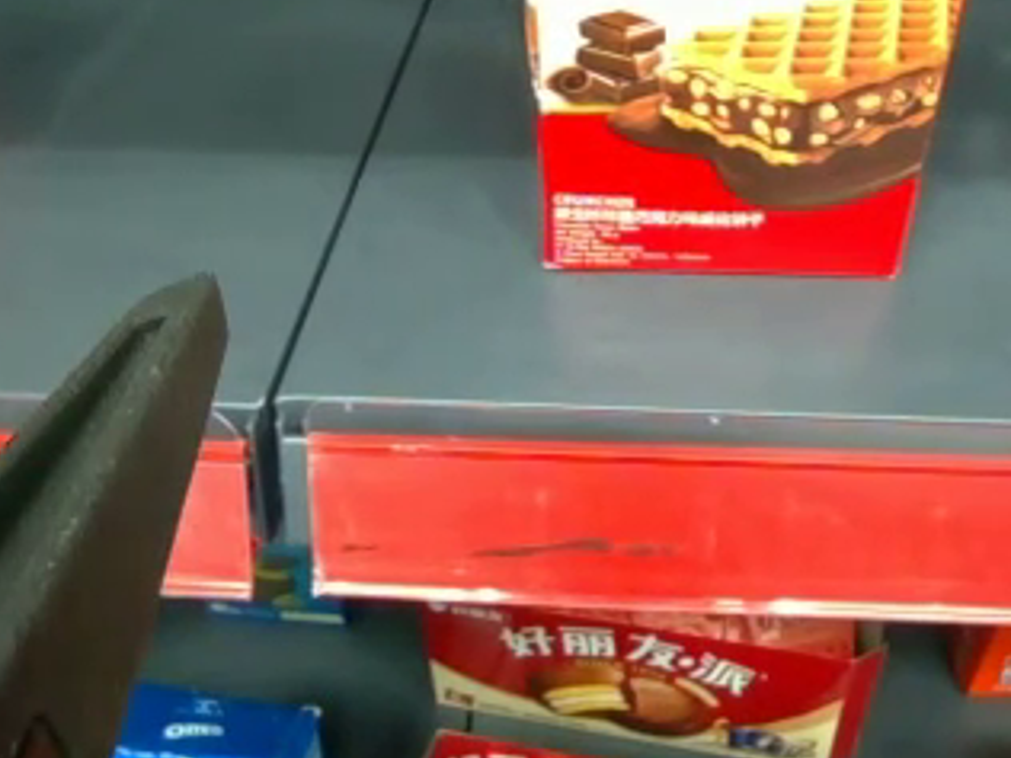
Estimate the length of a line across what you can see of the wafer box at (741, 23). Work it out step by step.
Real span ≈ 10.3 cm
Endpoints: (526, 23), (961, 23)
Span in the image = 961 - 526 = 435 px
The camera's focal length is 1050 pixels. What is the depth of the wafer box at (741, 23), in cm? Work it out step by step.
Distance from the camera = focal length * real span / span in the image = 1050 * 10.3 / 435 = 24.9 cm
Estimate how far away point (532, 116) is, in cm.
36.9
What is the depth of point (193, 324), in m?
0.110
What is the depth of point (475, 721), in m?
0.643
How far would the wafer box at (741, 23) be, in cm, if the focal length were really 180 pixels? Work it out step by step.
Distance from the camera = focal length * real span / span in the image = 180 * 10.3 / 435 = 4.3 cm
